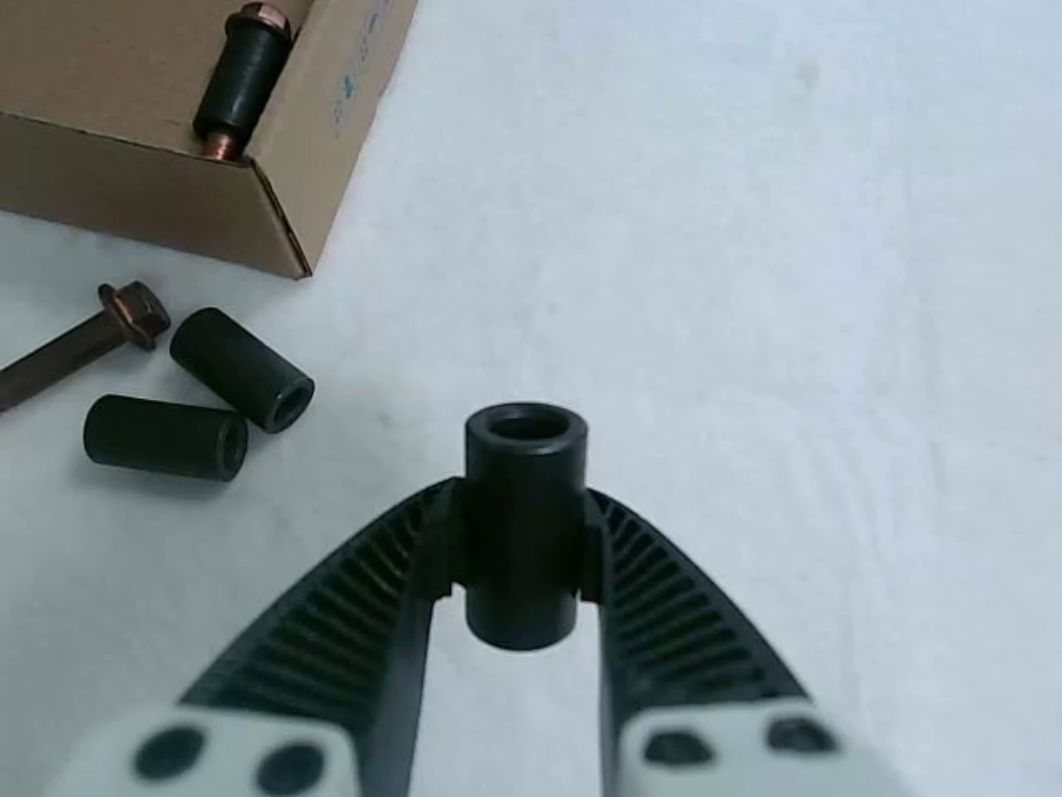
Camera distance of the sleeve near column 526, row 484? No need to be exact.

Roughly 12 centimeters from the viewpoint.

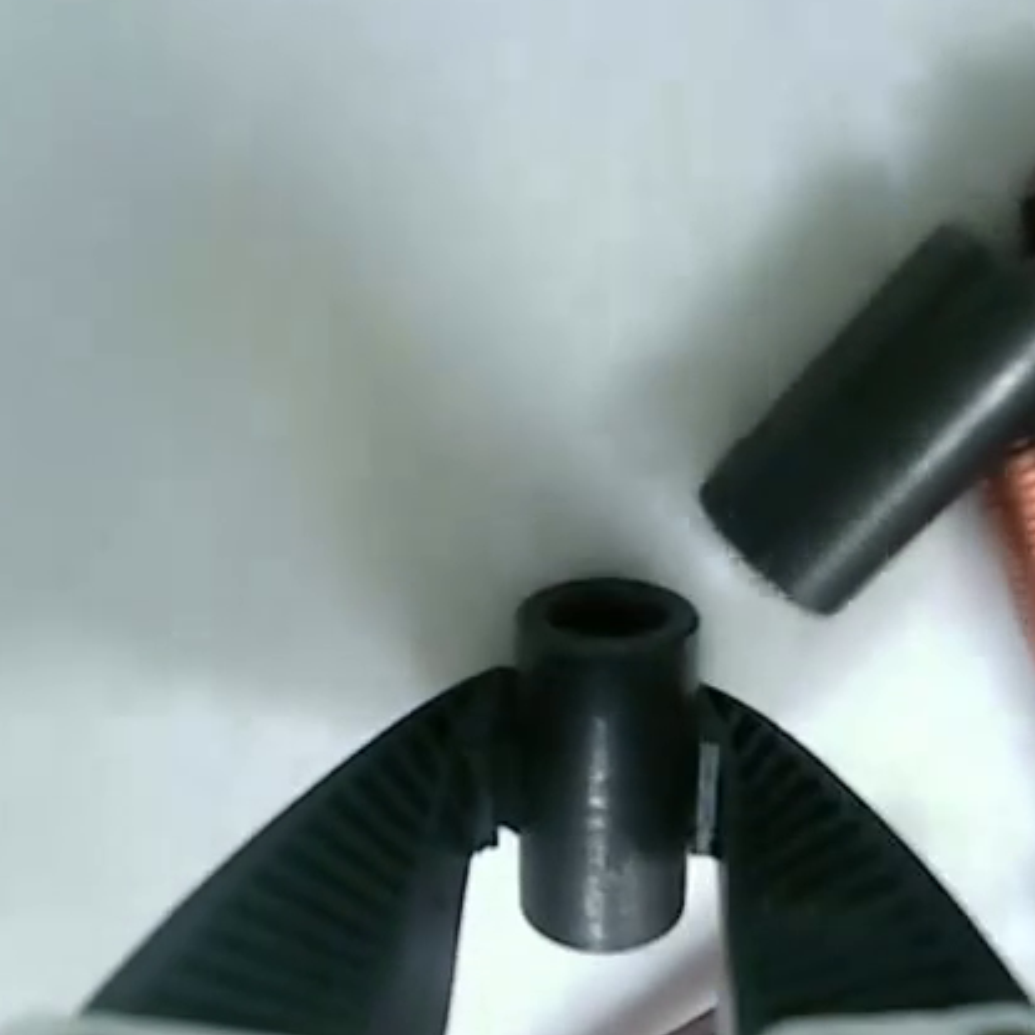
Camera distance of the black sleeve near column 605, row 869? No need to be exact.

Roughly 11 centimeters from the viewpoint.

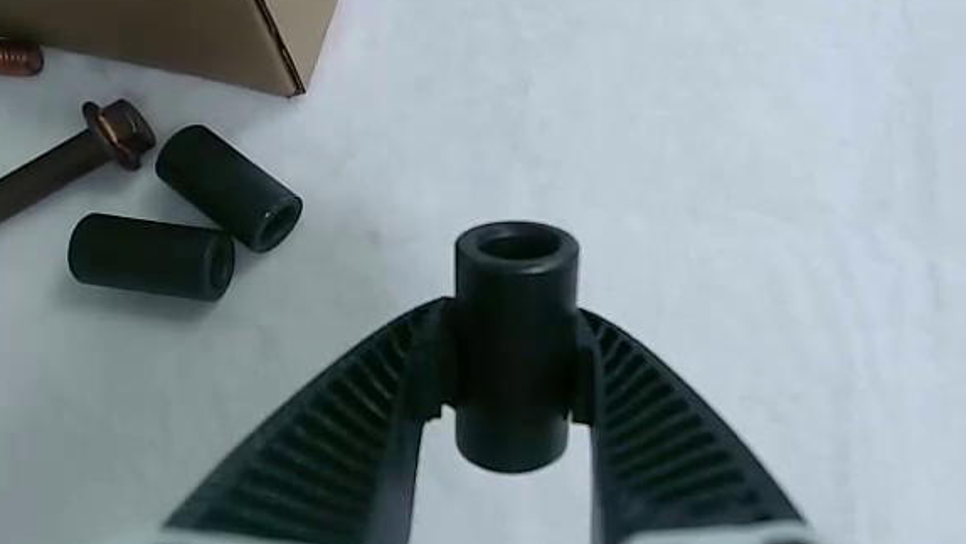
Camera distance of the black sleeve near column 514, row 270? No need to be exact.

Roughly 12 centimeters from the viewpoint.

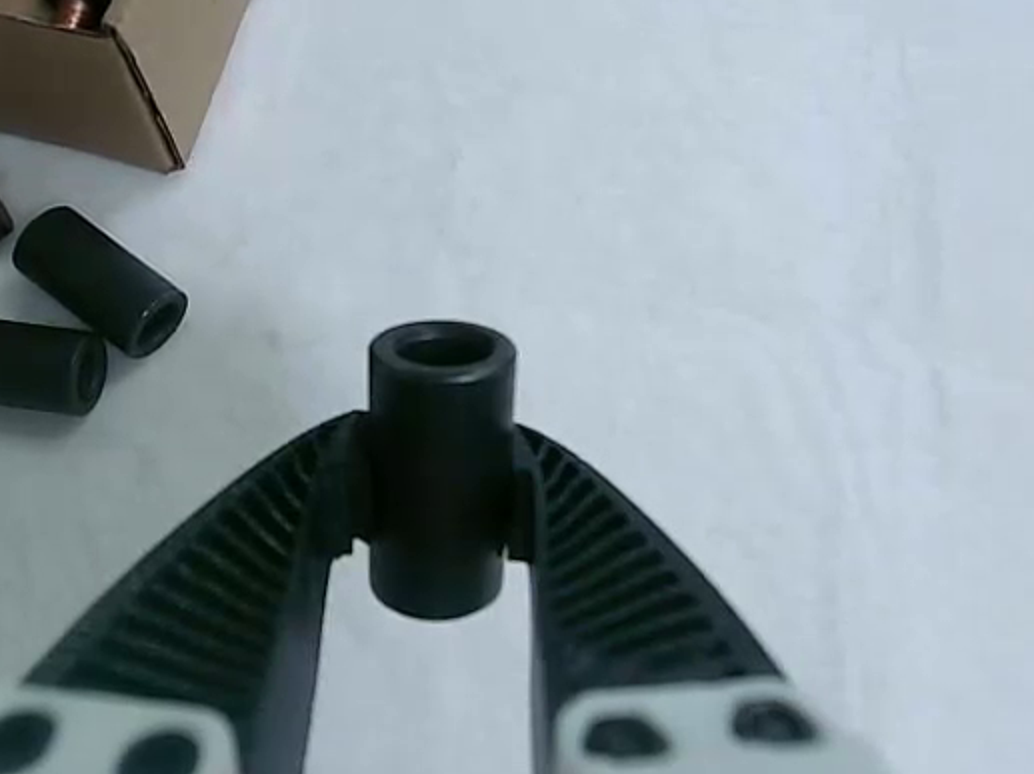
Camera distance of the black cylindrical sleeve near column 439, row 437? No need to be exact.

Roughly 12 centimeters from the viewpoint.

